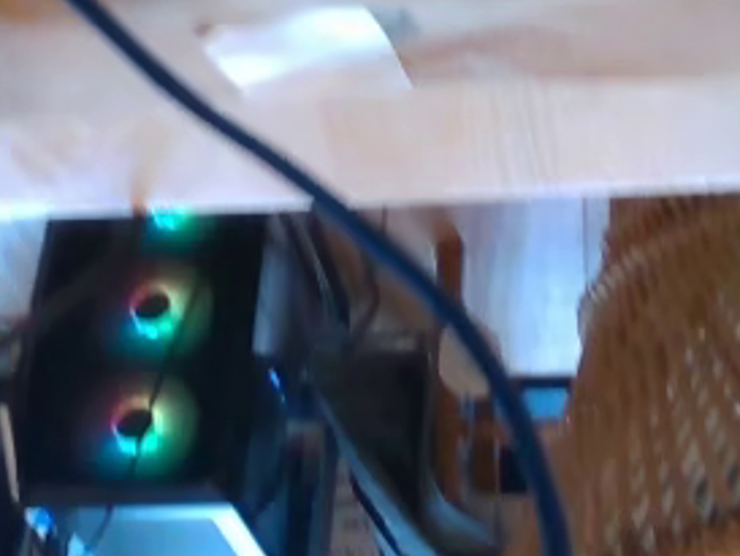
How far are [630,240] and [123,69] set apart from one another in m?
0.967

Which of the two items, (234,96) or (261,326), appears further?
(261,326)

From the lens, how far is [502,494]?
199.4 cm

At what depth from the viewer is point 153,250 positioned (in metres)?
1.847

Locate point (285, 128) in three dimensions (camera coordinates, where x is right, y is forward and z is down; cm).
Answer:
(-3.2, 61.9, -5.6)

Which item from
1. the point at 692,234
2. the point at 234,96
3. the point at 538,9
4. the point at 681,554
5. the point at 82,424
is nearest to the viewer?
the point at 538,9

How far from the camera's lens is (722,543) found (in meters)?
1.130

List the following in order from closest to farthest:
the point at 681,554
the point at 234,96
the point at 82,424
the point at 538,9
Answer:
the point at 538,9 → the point at 234,96 → the point at 681,554 → the point at 82,424

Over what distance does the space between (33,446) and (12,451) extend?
25mm

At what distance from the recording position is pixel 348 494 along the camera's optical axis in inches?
98.43

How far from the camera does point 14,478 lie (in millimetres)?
1734

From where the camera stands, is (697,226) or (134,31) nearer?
(134,31)

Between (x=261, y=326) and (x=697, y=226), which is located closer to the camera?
(x=697, y=226)

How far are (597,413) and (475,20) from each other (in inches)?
33.51

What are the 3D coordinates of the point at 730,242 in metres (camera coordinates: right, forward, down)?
(0.284, 1.334, -0.027)

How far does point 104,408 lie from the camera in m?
1.754

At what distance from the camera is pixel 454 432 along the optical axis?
205.1 centimetres

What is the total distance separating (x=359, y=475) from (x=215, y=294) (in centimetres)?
33.9

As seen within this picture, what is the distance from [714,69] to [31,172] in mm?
296

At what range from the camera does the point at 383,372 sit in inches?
82.17

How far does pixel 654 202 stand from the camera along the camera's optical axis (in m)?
1.426

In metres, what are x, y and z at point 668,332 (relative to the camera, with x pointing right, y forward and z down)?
(0.231, 1.299, 0.042)

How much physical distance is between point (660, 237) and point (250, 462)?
570mm
